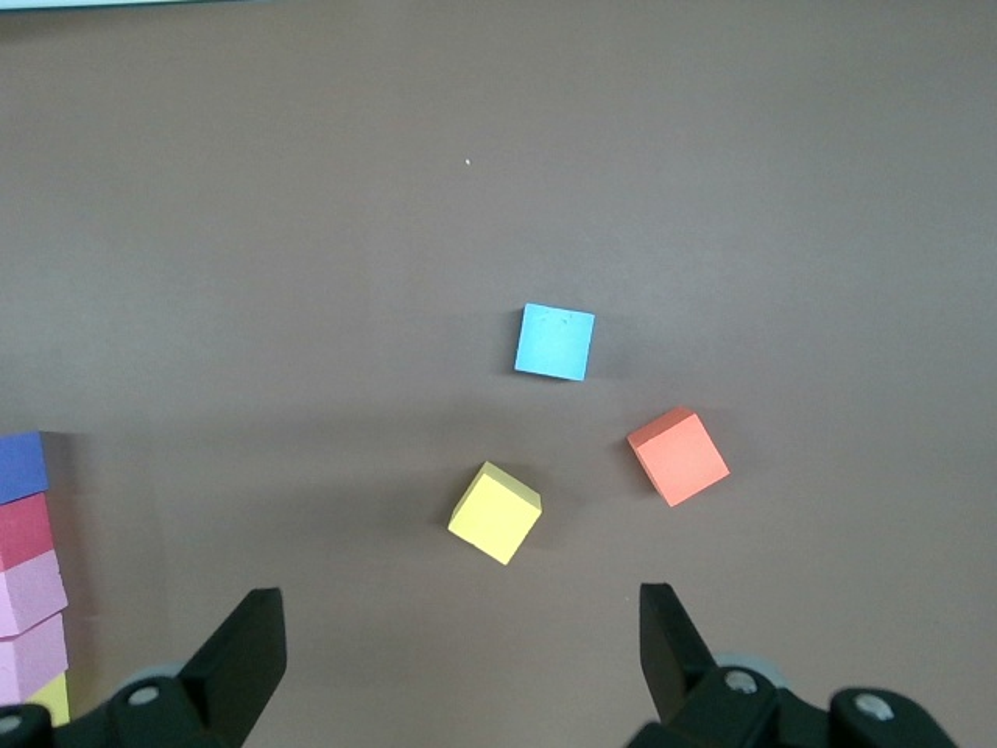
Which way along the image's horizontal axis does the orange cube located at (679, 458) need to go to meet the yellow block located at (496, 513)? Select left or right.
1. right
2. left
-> 2
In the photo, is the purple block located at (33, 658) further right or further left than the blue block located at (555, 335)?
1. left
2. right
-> 1
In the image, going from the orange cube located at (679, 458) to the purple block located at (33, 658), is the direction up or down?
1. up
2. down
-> 2
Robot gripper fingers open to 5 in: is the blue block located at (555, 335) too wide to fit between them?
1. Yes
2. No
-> 2
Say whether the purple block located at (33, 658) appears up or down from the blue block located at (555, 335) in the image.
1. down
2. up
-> 1
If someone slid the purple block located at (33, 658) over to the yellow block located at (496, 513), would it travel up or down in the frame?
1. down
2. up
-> 2
